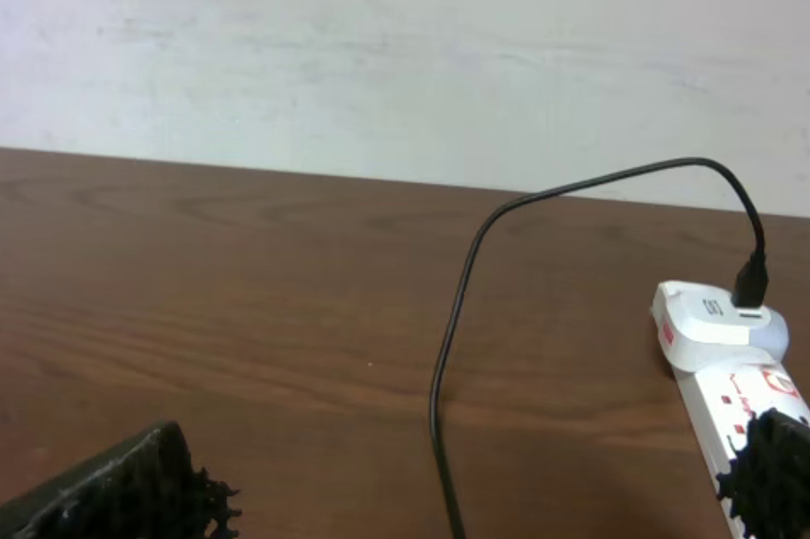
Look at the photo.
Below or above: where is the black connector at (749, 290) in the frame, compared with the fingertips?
above

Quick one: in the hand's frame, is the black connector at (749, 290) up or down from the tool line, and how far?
down 7.9 centimeters

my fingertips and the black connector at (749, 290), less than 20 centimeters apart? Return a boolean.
false

